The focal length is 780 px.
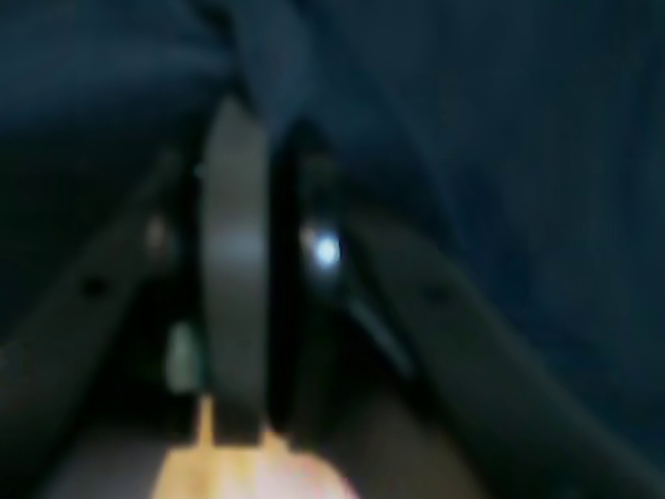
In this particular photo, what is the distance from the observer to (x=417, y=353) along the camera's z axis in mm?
72

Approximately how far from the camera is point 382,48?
23.4 centimetres

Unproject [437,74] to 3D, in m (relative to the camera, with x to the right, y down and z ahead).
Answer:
(0.030, -0.052, 0.232)

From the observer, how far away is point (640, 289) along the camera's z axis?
223mm

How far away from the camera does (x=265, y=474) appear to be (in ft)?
0.778

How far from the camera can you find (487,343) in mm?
75

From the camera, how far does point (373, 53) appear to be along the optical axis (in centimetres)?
23.4

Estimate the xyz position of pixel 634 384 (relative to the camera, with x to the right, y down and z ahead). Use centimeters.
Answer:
(8.2, 3.7, 22.4)

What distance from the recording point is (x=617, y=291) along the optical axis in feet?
0.736

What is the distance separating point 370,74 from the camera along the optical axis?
0.766 feet

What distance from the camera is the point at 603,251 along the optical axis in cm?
22.5
